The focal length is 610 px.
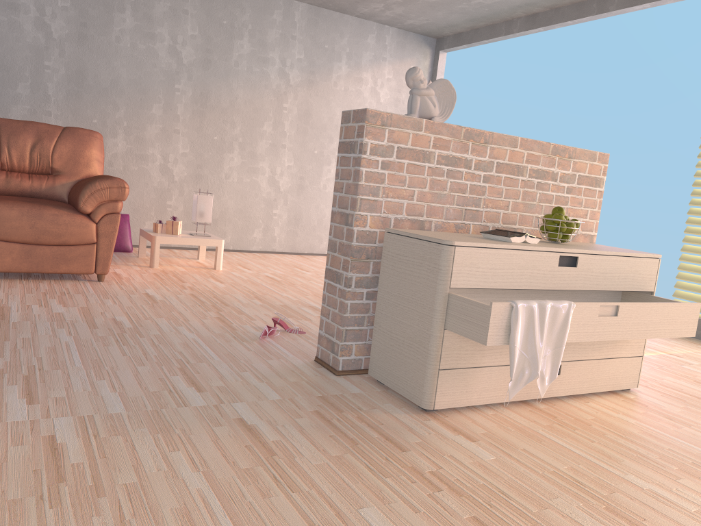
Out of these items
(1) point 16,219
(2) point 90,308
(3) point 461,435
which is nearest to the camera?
(3) point 461,435

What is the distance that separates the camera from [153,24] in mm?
5282

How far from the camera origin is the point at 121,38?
5178mm

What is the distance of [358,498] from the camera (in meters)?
1.50

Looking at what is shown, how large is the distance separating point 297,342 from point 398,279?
2.66ft

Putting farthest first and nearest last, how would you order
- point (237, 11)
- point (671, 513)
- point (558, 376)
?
point (237, 11) > point (558, 376) > point (671, 513)

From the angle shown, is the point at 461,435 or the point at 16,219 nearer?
the point at 461,435

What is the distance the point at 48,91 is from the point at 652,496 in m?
5.10

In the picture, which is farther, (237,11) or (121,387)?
(237,11)

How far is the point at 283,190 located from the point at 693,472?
4.79 meters

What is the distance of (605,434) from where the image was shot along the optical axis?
2115 millimetres

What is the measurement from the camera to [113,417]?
181 centimetres

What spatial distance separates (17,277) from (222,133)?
8.50ft

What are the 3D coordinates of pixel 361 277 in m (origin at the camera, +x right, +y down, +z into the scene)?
(0.05, 0.06, 2.42)

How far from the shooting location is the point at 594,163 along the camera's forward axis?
9.74 ft

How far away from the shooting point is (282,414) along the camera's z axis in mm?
1979

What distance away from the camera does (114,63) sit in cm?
518

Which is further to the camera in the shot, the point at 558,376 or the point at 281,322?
the point at 281,322

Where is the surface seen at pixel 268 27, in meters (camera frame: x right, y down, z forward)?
(-0.78, -2.24, 5.78)

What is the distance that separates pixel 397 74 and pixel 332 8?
39.5 inches

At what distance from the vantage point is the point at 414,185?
248 cm

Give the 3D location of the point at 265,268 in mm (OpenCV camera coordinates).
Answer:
(-709, 49, 5088)

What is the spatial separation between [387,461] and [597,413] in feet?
3.43
